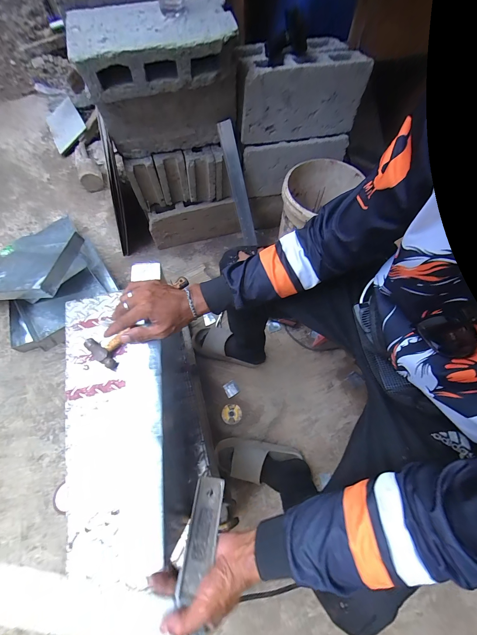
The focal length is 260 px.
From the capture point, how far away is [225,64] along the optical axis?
70.8 centimetres

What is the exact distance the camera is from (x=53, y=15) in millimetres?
1275

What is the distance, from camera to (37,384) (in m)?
0.949

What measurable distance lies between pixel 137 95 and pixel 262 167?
46.4 centimetres

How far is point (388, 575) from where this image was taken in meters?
0.286

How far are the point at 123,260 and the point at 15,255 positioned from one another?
0.398 metres

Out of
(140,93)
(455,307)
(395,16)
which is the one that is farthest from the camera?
(395,16)

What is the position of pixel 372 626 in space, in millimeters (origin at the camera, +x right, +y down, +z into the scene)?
(162, 373, 319)

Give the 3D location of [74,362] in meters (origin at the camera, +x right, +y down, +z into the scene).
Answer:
(-0.416, 0.114, 0.672)

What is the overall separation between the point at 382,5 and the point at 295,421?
137.8 centimetres

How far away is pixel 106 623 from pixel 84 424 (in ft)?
1.163

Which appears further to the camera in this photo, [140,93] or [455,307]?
[140,93]

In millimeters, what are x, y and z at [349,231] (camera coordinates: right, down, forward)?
(147, -114, 350)

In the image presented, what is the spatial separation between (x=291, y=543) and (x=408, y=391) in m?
0.288

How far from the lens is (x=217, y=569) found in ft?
1.155

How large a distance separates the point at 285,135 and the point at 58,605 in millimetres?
1238

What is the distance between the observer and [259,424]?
0.901m

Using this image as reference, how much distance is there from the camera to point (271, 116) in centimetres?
85.9

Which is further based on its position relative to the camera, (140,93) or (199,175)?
(199,175)

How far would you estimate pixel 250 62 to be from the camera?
801 millimetres

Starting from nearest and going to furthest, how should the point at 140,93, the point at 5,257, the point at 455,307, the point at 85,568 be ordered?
the point at 455,307
the point at 85,568
the point at 140,93
the point at 5,257

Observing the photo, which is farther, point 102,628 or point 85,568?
point 85,568

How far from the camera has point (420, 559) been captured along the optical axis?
26.7cm
